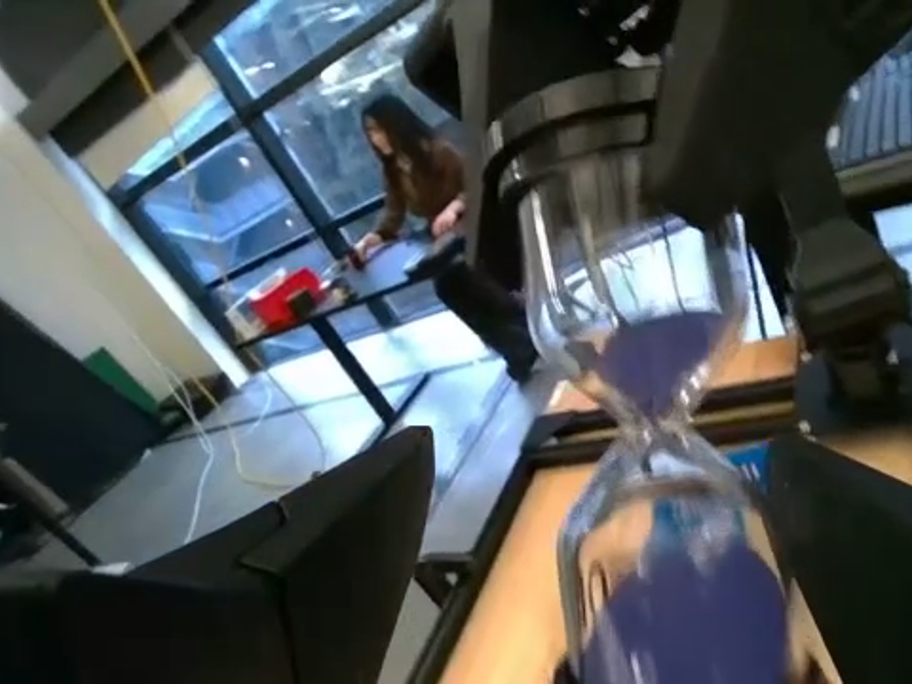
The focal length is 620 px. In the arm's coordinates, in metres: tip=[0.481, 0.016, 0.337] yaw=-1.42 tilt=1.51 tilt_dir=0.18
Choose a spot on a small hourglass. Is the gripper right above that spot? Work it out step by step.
Small hourglass: pixel (637, 278)
Going straight down, the gripper lands at: (596, 455)
Offset right in the picture ≈ 0.018 m
Offset up in the picture ≈ -0.006 m, after correcting for the viewing angle (in raw pixels, the point is above the landing spot)
Picture right, in the arm's axes = (cos(yaw), sin(yaw)) = (cos(-1.42), sin(-1.42)) = (0.150, -0.989)
Picture up, in the arm's axes = (-sin(yaw), cos(yaw)) = (0.989, 0.150)
Move = offset right × picture right + offset up × picture up = 0.018 × (0.150, -0.989) + (-0.006) × (0.989, 0.150) = (-0.003, -0.019) m
New position = tip + move = (0.481, 0.016) + (-0.003, -0.019) = (0.478, -0.003) m
Length of the move = √((-0.003)² + (-0.019)²) = 0.019 m
Lined up (within 0.02 m)? 0.019 < 0.02, so yes
